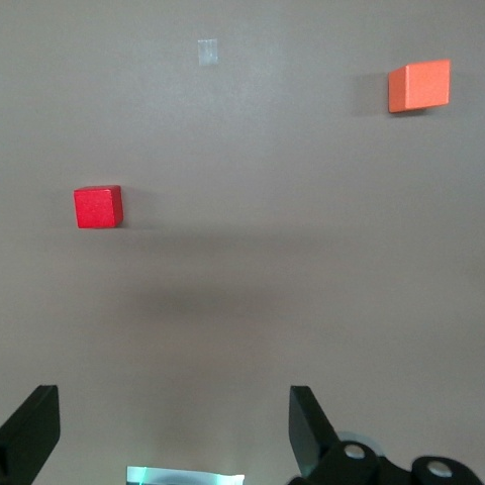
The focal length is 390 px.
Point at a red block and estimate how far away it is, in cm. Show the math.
Location: (99, 204)
Endpoints: (76, 208), (122, 206)
Size in pixels = sqrt((122 - 76)^2 + (208 - 206)^2) = 46 px
Actual size ≈ 5.8 cm
Depth = focal length * actual size / size in pixels = 390 * 5.8 / 46 = 49.2 cm
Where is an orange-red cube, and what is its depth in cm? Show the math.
Location: (420, 85)
Endpoints: (416, 63), (423, 109)
Size in pixels = sqrt((423 - 416)^2 + (109 - 63)^2) = 47 px
Actual size ≈ 5.2 cm
Depth = focal length * actual size / size in pixels = 390 * 5.2 / 47 = 43.1 cm
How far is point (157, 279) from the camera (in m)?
0.56
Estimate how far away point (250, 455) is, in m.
0.64
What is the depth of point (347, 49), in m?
0.48
